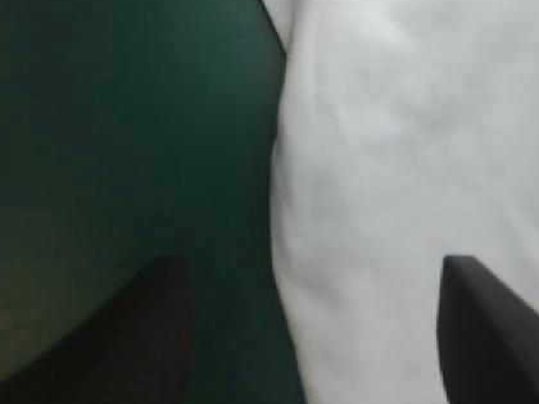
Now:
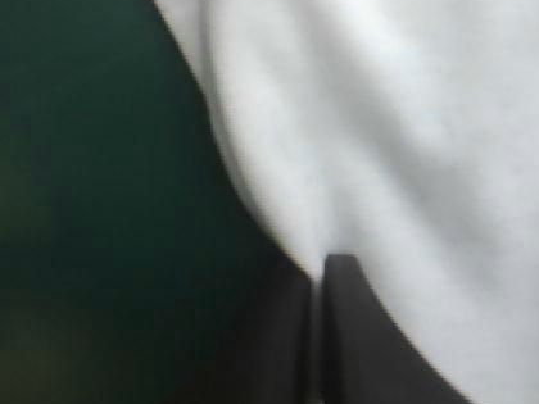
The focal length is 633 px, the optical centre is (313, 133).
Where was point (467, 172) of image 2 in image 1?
[457, 128]
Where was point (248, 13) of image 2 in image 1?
[325, 20]
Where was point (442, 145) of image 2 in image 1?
[440, 109]
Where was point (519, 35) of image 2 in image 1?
[493, 44]
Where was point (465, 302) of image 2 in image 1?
[452, 215]
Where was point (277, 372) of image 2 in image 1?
on the gripper
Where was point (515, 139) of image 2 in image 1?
[489, 110]
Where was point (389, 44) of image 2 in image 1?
[410, 44]
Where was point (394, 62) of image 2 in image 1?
[412, 55]
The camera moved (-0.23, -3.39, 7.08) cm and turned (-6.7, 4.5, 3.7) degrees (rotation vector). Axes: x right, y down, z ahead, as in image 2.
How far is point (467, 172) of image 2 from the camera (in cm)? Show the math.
Match in image 1: (457, 128)
Lens distortion: small
With the camera's turn undone = (457, 128) rotated by (6.7, -4.5, -3.7) degrees = (404, 47)
Parallax in y = 47 - 172 = -125 px
Pixels from centre = 47 - 133 = -86 px
Depth = (focal length * move down - pixels from centre * move ahead) / parallax = (633 * (-3.39) - (-86) * 7.08) / (-125) = (-2145.87 - (-608.88)) / (-125) = -1536.99 / (-125) = 12.3 cm
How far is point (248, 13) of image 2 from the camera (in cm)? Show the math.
Match in image 1: (325, 20)
Lens distortion: small
With the camera's turn undone = (325, 20) rotated by (6.7, -4.5, -3.7) degrees = (265, -58)
Parallax in y = -58 - 13 = -71 px
Pixels from centre = -58 - 133 = -191 px
Depth = (focal length * move down - pixels from centre * move ahead) / parallax = (633 * (-3.39) - (-191) * 7.08) / (-71) = (-2145.87 - (-1352.28)) / (-71) = -793.59 / (-71) = 11.2 cm
